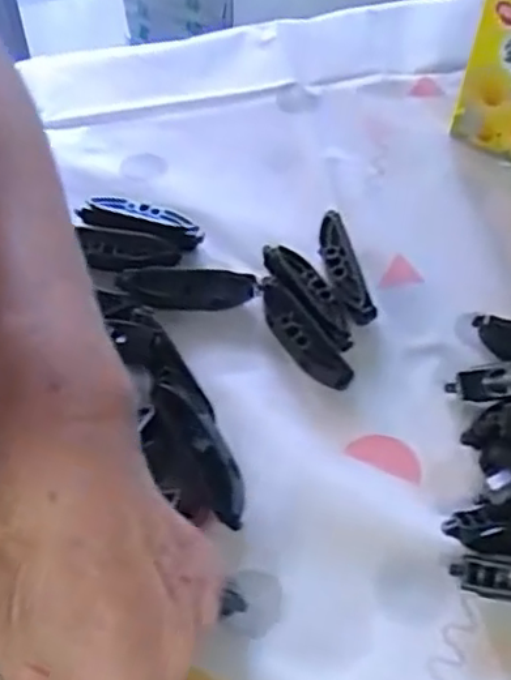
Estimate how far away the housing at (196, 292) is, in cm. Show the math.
Endpoints: (117, 285), (257, 289)
Actual span ≈ 8.1 cm
Apparent span = √((257 - 117)² + (289 - 285)²) = 140 px
Focal length ≈ 780 px
Depth = focal length × actual span / apparent span = 780 × 8.1 / 140 = 45.1 cm
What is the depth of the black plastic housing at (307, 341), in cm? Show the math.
Endpoints: (262, 281), (348, 385)
Actual span ≈ 7.5 cm
Apparent span = √((348 - 262)² + (385 - 281)²) = 135 px
Depth = focal length × actual span / apparent span = 780 × 7.5 / 135 = 43.3 cm
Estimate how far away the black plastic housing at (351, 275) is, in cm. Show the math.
Endpoints: (324, 214), (366, 325)
Actual span ≈ 7.0 cm
Apparent span = √((366 - 324)² + (325 - 214)²) = 119 px
Depth = focal length × actual span / apparent span = 780 × 7.0 / 119 = 45.9 cm
